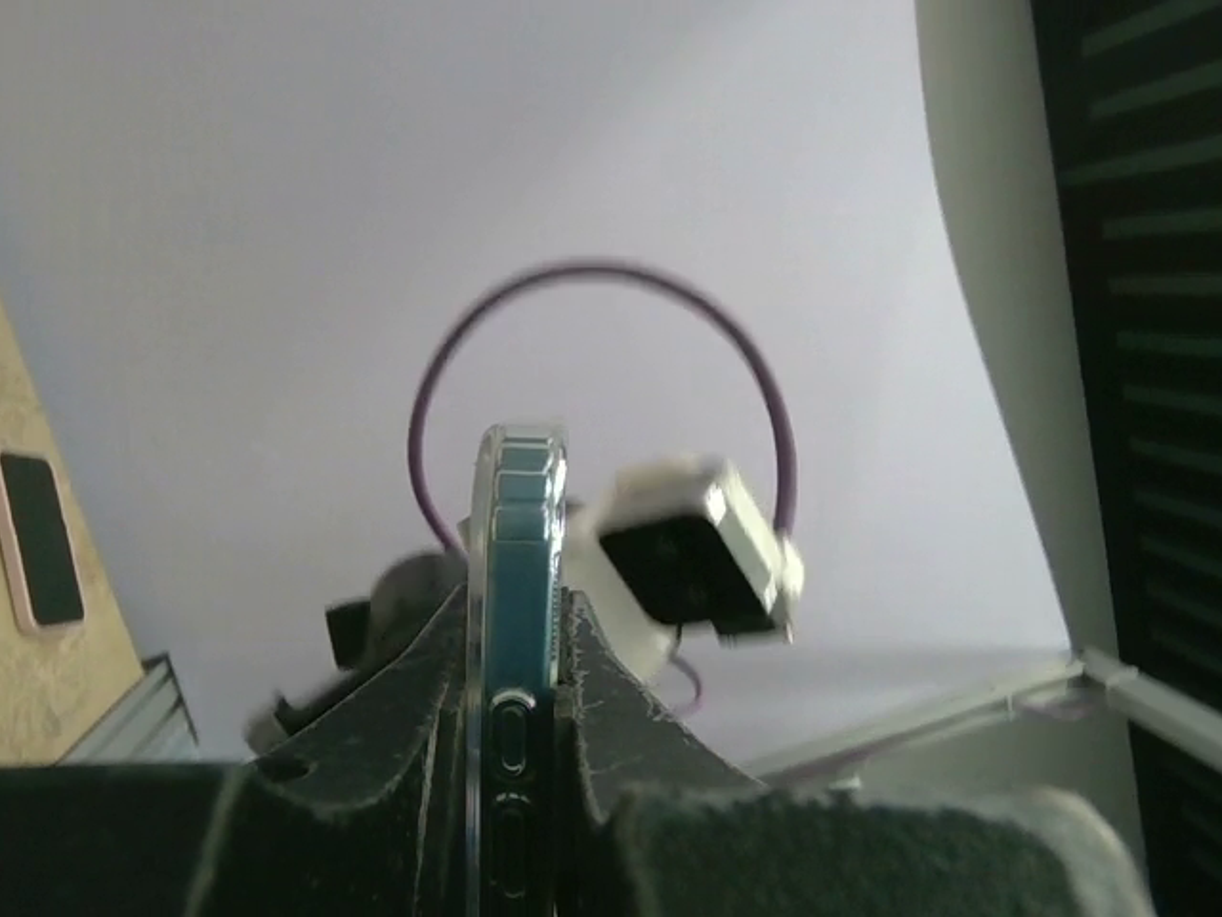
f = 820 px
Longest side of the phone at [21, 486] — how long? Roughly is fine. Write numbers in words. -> Fifteen centimetres.
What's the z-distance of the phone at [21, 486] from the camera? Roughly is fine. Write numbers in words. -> Sixty-six centimetres.
